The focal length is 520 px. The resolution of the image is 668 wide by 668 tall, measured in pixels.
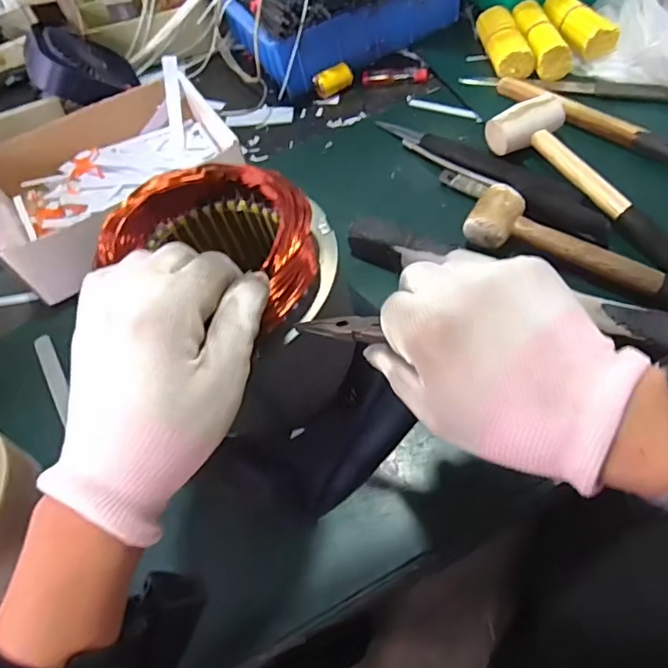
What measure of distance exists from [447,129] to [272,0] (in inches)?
10.55

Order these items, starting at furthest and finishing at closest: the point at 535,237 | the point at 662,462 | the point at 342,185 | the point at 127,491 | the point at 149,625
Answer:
the point at 342,185 → the point at 535,237 → the point at 149,625 → the point at 127,491 → the point at 662,462

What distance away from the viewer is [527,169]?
1.779ft

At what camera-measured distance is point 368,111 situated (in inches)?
25.50

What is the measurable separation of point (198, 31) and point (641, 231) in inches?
26.43

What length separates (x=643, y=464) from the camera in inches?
8.05

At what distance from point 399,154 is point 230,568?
451 millimetres

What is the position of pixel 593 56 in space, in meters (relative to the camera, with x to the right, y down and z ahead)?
(0.327, -0.349, 0.603)

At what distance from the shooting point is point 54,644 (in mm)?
235

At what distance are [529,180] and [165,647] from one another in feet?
1.592

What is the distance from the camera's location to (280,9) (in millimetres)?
596

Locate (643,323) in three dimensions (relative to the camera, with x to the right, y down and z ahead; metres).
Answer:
(0.256, -0.009, 0.407)

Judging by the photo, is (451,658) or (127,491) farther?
(451,658)

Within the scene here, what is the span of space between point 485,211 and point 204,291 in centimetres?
31.2

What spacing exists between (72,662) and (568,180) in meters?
0.535

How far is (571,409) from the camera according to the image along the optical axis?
0.208 metres

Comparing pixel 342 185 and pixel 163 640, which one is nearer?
pixel 163 640

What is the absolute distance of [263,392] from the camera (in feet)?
1.138

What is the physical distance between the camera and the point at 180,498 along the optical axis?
0.409 m

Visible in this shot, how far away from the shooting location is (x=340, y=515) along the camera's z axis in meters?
0.400

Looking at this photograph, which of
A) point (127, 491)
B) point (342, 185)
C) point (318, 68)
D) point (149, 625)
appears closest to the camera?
point (127, 491)

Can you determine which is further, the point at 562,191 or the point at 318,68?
the point at 318,68

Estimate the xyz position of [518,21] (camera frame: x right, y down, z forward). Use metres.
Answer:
(0.243, -0.412, 0.636)
